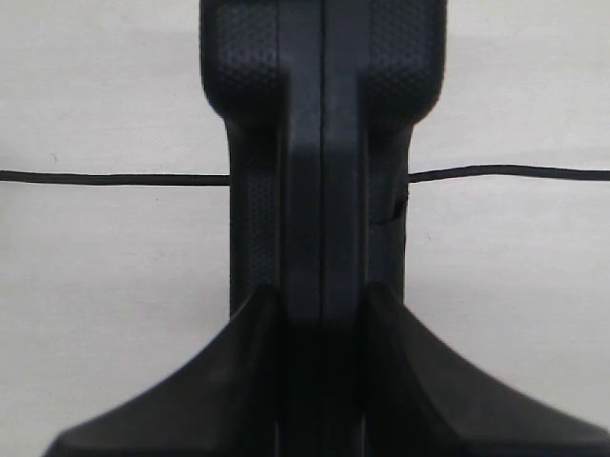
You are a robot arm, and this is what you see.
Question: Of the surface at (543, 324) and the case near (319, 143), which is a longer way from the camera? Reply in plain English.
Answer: I'd go with the surface at (543, 324).

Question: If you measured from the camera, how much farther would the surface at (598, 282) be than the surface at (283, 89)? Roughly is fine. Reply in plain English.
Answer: It's 0.21 m farther away.

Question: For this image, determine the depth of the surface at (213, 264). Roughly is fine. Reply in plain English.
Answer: That's 0.32 m.

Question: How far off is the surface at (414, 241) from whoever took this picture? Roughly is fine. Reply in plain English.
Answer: About 0.32 m from the camera.

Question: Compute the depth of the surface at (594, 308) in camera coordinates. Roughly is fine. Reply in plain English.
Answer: Depth: 0.32 m.

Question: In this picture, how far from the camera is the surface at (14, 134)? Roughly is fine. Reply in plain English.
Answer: The camera is 0.32 m from the surface at (14, 134).

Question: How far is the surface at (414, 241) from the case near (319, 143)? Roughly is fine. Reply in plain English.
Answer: roughly 0.23 m

